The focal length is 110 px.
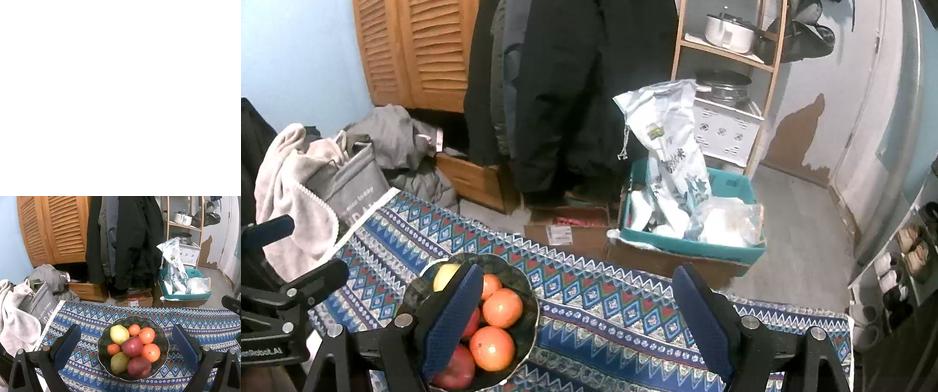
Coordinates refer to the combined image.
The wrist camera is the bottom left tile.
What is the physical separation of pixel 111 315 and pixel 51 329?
296 mm

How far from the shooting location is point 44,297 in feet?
1.589

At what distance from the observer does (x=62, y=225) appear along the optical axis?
564mm

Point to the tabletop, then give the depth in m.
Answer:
(207, 325), 0.376 m

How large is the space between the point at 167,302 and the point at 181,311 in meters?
0.170

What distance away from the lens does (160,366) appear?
0.260 m

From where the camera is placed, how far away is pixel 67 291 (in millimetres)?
898

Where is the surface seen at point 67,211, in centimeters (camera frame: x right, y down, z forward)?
(-35.0, -52.0, 49.3)

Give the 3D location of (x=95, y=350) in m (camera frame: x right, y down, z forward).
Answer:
(-0.100, 0.216, 0.377)

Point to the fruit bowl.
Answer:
[164,343]

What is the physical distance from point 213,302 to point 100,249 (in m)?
1.246

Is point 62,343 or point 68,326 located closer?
point 62,343

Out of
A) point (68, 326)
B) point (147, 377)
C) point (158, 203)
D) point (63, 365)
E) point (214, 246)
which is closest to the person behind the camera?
point (63, 365)

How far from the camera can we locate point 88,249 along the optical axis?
0.604m

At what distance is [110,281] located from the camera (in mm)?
739

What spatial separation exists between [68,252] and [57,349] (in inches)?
31.46

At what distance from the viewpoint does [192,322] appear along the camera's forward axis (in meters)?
0.397

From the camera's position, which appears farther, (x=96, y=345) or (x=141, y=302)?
(x=141, y=302)

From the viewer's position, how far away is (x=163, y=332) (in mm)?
344
